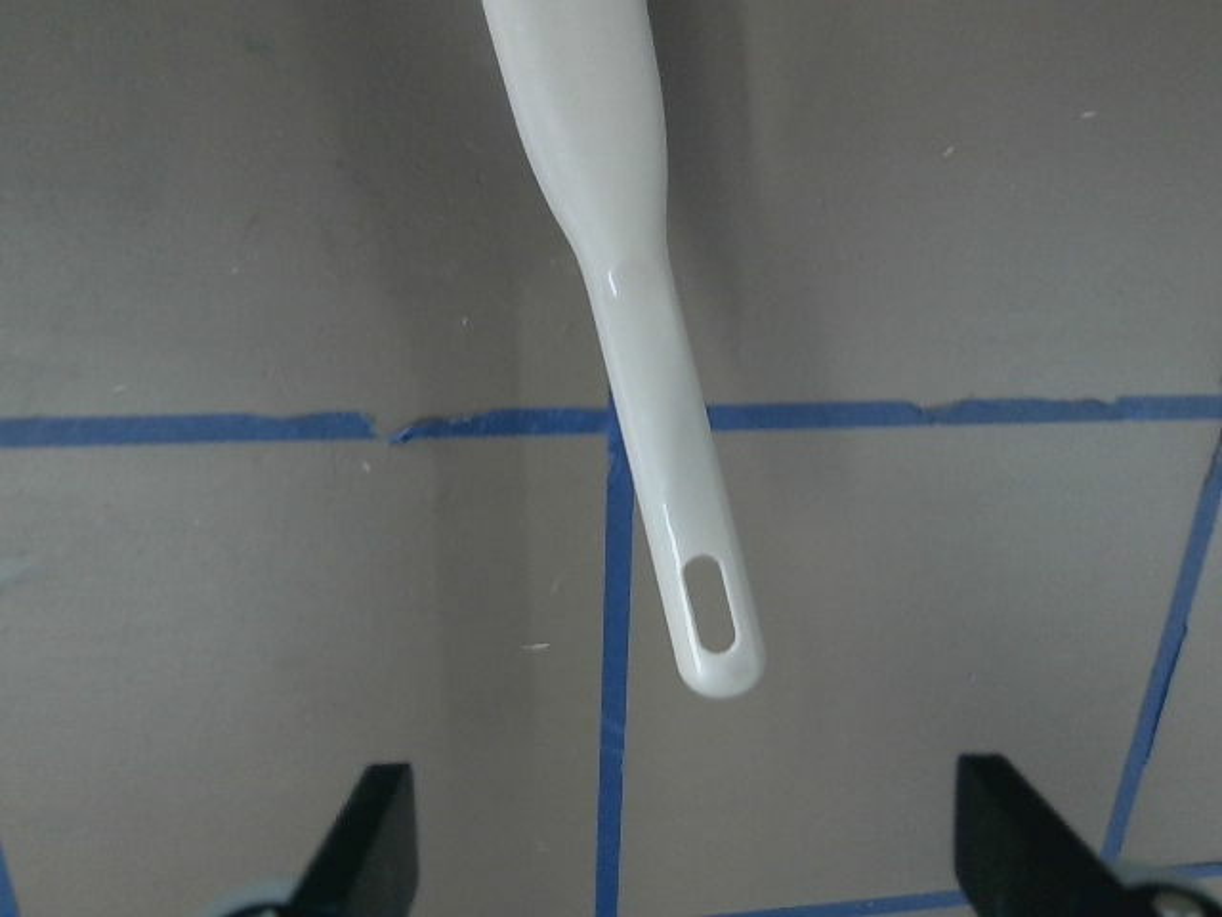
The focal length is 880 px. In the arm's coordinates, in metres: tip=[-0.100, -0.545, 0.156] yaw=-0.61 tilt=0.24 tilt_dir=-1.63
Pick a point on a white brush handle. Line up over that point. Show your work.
White brush handle: at (579, 67)
Going straight down, the gripper lands at: (591, 492)
Offset right in the picture ≈ -0.006 m
Offset up in the picture ≈ 0.132 m
Picture right, in the arm's axes = (cos(yaw), sin(yaw)) = (cos(-0.61), sin(-0.61)) = (0.820, -0.573)
Picture up, in the arm's axes = (-sin(yaw), cos(yaw)) = (0.573, 0.820)
Move = offset right × picture right + offset up × picture up = -0.006 × (0.820, -0.573) + 0.132 × (0.573, 0.820) = (0.071, 0.112) m
Target = tip + move = (-0.100, -0.545) + (0.071, 0.112) = (-0.029, -0.433) m
Distance to move = √(0.071² + 0.112²) = 0.133 m
Already lined up (within 0.02 m)? 0.133 ≥ 0.02, so no
